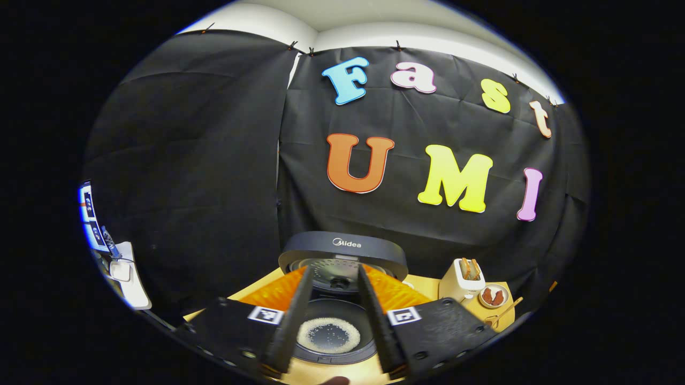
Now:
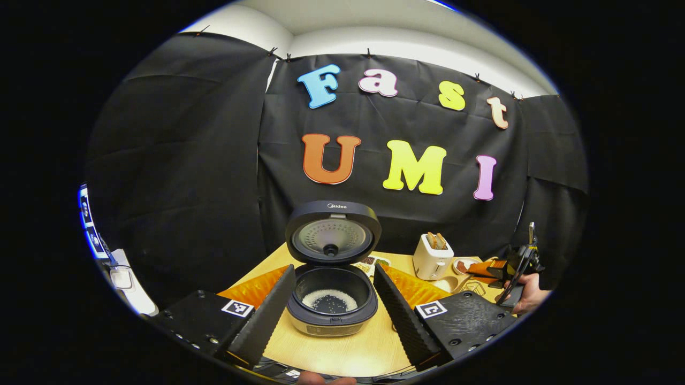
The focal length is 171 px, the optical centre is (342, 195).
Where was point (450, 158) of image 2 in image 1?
[496, 170]
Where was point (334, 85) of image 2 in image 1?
[362, 79]
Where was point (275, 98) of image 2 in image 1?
[298, 93]
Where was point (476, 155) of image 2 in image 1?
[523, 167]
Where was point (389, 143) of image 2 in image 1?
[428, 148]
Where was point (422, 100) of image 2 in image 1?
[464, 99]
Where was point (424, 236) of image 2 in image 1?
[457, 261]
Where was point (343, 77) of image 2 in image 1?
[373, 71]
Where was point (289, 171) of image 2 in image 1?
[311, 175]
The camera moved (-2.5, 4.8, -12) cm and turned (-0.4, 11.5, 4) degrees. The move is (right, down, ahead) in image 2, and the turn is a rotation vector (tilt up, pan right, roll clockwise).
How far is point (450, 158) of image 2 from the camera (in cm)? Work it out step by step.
In image 1: (496, 170)
Lens distortion: too large to triangulate
Estimated depth ≈ 78.2 cm
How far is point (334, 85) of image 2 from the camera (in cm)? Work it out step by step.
In image 1: (362, 79)
Lens distortion: too large to triangulate
Estimated depth ≈ 77.2 cm
